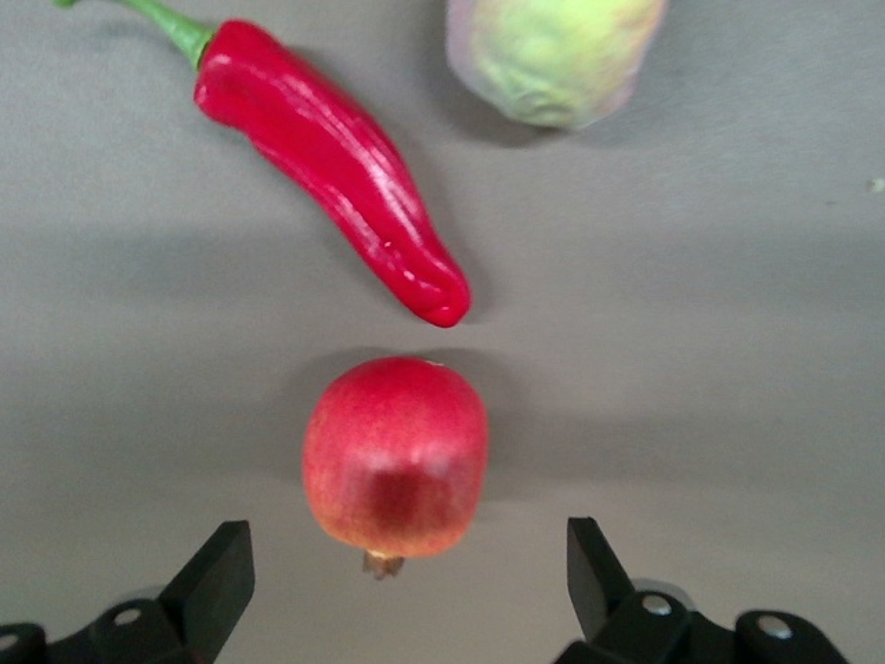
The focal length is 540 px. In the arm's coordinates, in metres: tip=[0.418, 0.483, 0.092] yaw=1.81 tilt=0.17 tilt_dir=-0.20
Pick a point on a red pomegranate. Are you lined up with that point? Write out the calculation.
Red pomegranate: at (396, 457)
Spot straight below the gripper: (421, 475)
Error right in the picture ≈ -0.010 m
Error up in the picture ≈ 0.006 m
Picture right, in the arm's axes = (cos(yaw), sin(yaw)) = (cos(1.81), sin(1.81)) = (-0.237, 0.972)
Picture up, in the arm's axes = (-sin(yaw), cos(yaw)) = (-0.972, -0.237)
Move = error right × picture right + error up × picture up = -0.010 × (-0.237, 0.972) + 0.006 × (-0.972, -0.237) = (-0.003, -0.011) m
Target = tip + move = (0.418, 0.483) + (-0.003, -0.011) = (0.415, 0.472) m
Distance to move = √((-0.003)² + (-0.011)²) = 0.011 m
Lined up (within 0.02 m)? 0.011 < 0.02, so yes
